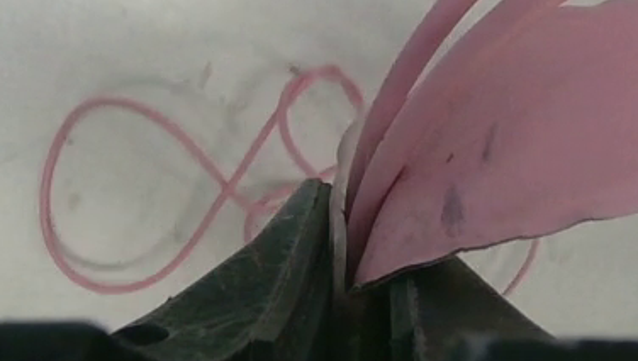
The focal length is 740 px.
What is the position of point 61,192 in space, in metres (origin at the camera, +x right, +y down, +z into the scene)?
(-0.130, 0.005, 0.391)

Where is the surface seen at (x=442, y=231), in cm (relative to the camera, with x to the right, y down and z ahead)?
(1.6, 0.7, 9.6)

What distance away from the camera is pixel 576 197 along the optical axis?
0.300 feet

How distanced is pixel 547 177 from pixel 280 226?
0.043 meters

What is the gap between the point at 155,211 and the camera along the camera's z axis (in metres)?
0.405

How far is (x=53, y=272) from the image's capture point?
399mm

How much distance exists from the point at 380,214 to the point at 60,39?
30.8 centimetres

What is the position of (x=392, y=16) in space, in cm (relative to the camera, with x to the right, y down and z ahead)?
(4.3, -9.4, 41.2)

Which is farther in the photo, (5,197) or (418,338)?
(5,197)

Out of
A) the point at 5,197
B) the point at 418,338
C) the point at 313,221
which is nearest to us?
the point at 418,338

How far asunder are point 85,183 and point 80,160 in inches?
0.50

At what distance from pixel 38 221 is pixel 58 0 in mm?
112

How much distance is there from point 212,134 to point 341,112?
7.3cm

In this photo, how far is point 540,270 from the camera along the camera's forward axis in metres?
0.473

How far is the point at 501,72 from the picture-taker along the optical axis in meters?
0.109

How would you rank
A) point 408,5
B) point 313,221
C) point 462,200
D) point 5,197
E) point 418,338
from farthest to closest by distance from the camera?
point 408,5 → point 5,197 → point 313,221 → point 462,200 → point 418,338

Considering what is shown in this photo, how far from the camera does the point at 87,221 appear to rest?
0.397m

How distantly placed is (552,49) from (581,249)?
0.402 metres

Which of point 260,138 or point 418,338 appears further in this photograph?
point 260,138

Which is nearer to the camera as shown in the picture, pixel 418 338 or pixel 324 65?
pixel 418 338

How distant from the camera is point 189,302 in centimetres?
8.9

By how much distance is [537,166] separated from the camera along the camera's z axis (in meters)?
0.095

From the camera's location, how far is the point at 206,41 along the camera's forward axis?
1.283 feet
